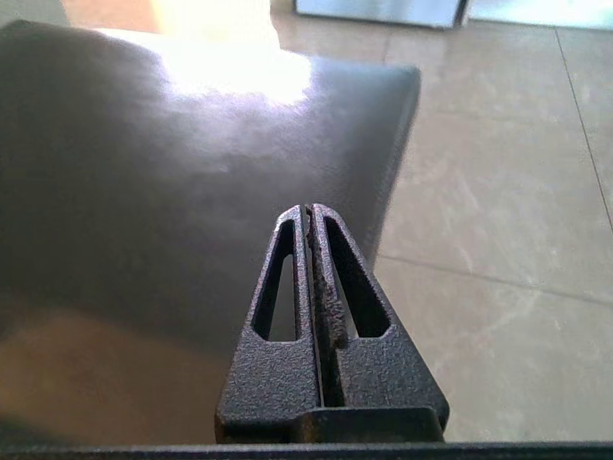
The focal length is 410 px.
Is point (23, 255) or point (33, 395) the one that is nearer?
point (33, 395)

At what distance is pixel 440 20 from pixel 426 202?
36.35 inches

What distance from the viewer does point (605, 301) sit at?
840mm

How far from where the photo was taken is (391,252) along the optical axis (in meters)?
0.922

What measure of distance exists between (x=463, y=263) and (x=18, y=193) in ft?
2.778

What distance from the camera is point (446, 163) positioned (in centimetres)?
111.4

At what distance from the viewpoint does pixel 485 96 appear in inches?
52.16

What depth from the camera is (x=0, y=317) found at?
0.607 feet

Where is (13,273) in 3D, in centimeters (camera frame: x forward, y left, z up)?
(19.9, 15.2, -2.2)

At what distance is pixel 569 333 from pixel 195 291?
2.718 ft

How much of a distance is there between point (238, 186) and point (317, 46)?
146.3cm

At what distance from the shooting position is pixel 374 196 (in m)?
0.227

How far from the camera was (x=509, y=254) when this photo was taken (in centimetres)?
91.7

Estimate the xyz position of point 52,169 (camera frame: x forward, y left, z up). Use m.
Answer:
(0.241, 0.157, 0.037)

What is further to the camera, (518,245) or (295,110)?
(518,245)

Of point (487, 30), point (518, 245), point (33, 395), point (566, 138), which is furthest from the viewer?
point (487, 30)

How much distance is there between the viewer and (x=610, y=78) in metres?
1.386

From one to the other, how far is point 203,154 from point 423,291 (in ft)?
2.304

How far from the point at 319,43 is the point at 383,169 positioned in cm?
146.4

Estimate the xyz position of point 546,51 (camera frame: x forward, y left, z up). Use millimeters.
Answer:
(1506, -850, 634)

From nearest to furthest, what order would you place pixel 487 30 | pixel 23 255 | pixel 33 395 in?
pixel 33 395
pixel 23 255
pixel 487 30

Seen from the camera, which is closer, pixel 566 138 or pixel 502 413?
pixel 502 413

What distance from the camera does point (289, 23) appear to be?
5.454 feet
